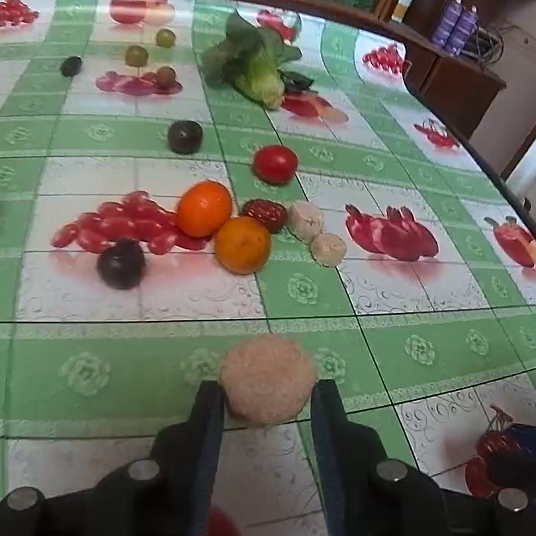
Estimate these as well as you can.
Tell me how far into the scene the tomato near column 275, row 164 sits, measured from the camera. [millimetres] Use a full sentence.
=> From the viewpoint of this photo, the tomato near column 275, row 164 is 284 mm away.
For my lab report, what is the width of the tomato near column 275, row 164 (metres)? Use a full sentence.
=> The physical width of the tomato near column 275, row 164 comes out to 0.034 m.
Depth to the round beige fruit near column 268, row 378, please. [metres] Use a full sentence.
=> Seen from the camera, the round beige fruit near column 268, row 378 lies at a depth of 0.121 m.
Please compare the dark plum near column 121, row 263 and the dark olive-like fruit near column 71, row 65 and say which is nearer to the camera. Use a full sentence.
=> Looking at the dark plum near column 121, row 263 and the dark olive-like fruit near column 71, row 65, what sits nearer the lens is the dark plum.
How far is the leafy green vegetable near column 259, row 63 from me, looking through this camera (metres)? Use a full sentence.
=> Looking through the camera, the leafy green vegetable near column 259, row 63 is about 0.366 m away.
